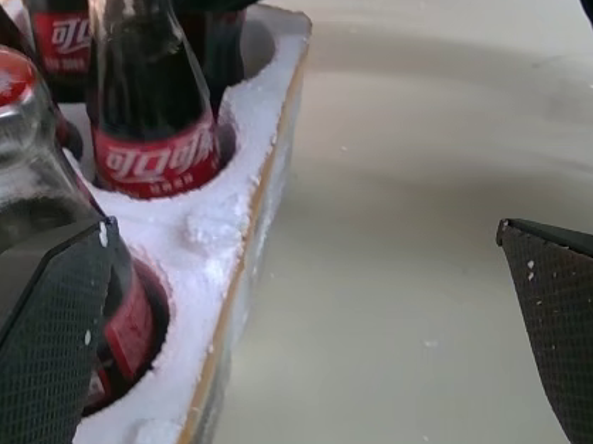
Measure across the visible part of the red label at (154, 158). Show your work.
Actual size: about 4.7 cm
Endpoints: (96, 167), (217, 149)
Apparent size = sqrt((217 - 96)^2 + (167 - 149)^2) = 122 px
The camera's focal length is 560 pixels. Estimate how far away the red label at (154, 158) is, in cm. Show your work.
Distance = focal length * actual size / apparent size = 560 * 4.7 / 122 = 21.6 cm
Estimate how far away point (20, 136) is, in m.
0.118
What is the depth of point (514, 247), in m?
0.096
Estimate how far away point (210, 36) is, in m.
0.246
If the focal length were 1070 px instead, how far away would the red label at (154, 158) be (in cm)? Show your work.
Distance = focal length * actual size / apparent size = 1070 * 4.7 / 122 = 41.2 cm
